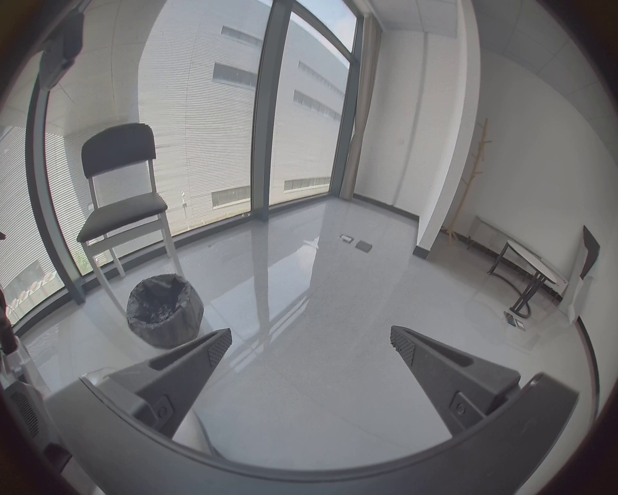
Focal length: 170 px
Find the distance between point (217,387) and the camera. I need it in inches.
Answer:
Point (217,387) is at a depth of 16.3 in.
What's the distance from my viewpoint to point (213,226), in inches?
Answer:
The z-distance from the camera to point (213,226) is 46.6 in.
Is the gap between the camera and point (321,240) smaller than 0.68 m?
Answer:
no
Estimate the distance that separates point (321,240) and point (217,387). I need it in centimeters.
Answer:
Going straight from point (321,240) to point (217,387) covers 115.3 cm.
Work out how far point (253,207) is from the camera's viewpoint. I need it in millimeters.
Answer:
Seen from the camera, point (253,207) lies at a depth of 1487 mm.
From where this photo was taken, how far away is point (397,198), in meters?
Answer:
Measured from the camera, point (397,198) is 2.341 m away.
